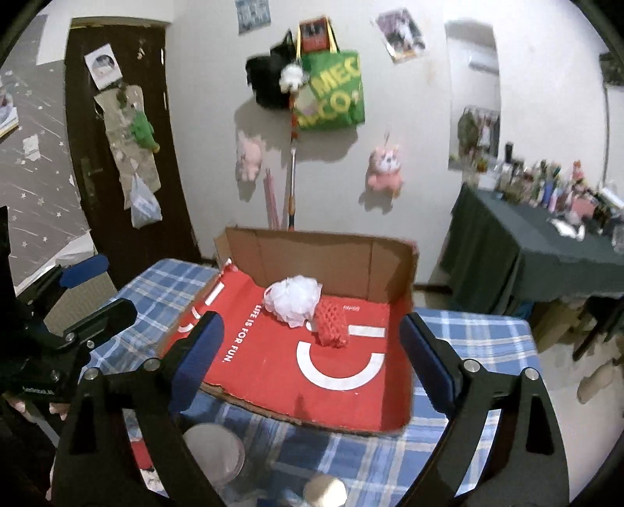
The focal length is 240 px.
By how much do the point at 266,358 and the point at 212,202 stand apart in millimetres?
1481

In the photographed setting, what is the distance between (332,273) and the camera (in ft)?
1.427

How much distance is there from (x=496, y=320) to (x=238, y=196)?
150.3 cm

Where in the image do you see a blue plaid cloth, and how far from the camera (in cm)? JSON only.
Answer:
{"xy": [468, 335], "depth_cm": 33.9}

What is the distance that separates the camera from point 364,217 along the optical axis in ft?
4.369

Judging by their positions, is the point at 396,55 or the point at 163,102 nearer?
the point at 396,55

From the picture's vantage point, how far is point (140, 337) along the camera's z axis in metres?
0.372

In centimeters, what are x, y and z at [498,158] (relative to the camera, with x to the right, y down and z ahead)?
(98.7, -47.0, 90.5)

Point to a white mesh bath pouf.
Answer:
(293, 300)

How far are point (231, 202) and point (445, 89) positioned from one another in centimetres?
145.8

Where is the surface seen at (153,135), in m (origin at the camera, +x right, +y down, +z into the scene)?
(-1.037, -0.751, 1.225)

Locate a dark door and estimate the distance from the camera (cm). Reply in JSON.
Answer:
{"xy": [117, 176], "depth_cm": 102.4}

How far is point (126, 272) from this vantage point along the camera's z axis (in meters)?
1.162

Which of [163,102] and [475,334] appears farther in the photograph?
[163,102]

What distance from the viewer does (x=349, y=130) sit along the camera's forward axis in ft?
3.642

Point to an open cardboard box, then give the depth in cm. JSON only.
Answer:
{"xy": [332, 254], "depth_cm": 41.6}

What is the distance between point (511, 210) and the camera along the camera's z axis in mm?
714

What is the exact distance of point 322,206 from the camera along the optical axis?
1.374 metres

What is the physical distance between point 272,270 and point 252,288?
6.5 centimetres

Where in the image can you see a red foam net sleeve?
(332,326)

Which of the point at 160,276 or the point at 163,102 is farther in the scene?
the point at 163,102

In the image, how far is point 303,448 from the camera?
221 millimetres
